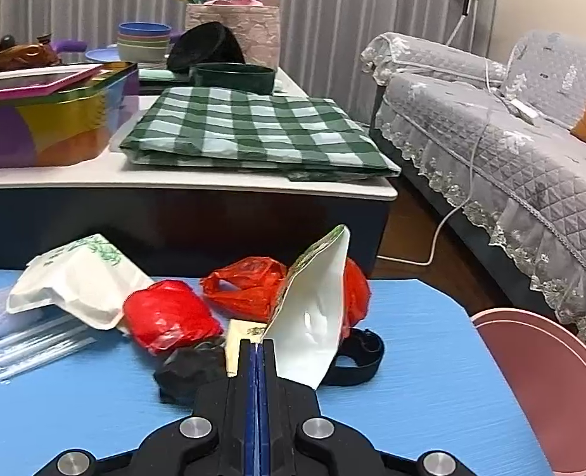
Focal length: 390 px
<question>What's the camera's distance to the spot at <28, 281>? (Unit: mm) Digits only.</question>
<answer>259</answer>
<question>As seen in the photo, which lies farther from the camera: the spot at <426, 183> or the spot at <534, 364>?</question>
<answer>spot at <426, 183></answer>
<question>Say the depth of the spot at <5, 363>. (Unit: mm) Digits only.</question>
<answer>230</answer>
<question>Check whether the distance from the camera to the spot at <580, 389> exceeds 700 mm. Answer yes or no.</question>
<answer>no</answer>
